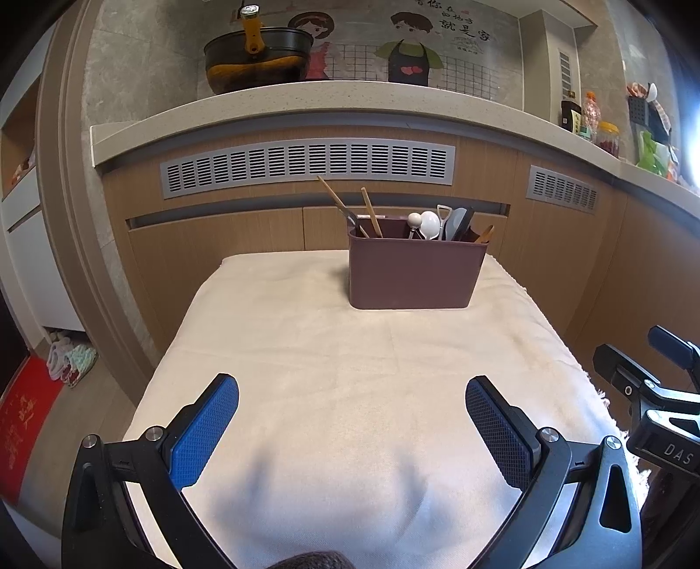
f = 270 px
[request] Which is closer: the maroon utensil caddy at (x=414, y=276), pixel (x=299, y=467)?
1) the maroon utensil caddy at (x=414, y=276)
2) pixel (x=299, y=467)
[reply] 2) pixel (x=299, y=467)
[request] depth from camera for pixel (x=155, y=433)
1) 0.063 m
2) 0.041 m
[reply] 1) 0.063 m
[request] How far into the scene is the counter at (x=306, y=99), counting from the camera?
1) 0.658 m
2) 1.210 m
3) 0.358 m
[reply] 3) 0.358 m
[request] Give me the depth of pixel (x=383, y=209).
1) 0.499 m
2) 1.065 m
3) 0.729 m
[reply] 1) 0.499 m
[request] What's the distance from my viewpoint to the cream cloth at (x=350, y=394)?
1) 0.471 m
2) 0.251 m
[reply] 2) 0.251 m
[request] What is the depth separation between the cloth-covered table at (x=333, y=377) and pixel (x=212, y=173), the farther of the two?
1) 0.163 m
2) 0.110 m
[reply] 1) 0.163 m
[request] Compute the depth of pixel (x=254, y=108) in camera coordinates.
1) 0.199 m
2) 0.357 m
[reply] 2) 0.357 m
